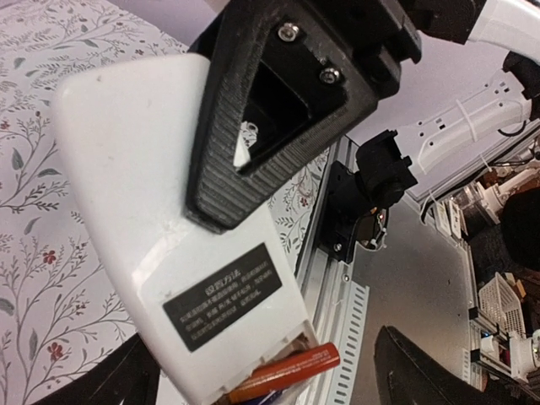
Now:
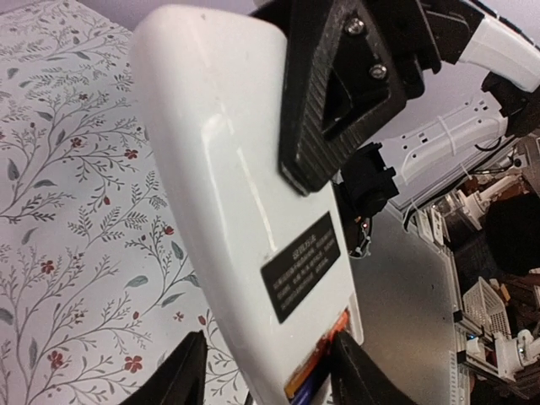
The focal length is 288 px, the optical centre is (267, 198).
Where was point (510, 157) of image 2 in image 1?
[531, 149]
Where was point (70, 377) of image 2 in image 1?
[69, 369]
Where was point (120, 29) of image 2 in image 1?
[129, 16]
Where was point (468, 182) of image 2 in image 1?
[487, 175]
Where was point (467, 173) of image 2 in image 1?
[486, 165]
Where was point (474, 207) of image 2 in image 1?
[493, 200]
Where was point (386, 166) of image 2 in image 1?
[402, 155]
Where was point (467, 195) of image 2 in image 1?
[485, 188]
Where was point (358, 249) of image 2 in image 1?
[373, 241]
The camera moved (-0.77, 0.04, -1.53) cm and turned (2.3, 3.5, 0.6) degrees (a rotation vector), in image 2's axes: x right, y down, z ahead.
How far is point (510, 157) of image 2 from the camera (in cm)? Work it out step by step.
In image 1: (531, 149)
Lens distortion: too large to triangulate
Estimated depth ≈ 49.0 cm
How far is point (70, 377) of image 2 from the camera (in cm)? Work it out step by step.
In image 1: (69, 369)
Lens distortion: too large to triangulate
Estimated depth ≈ 17.6 cm
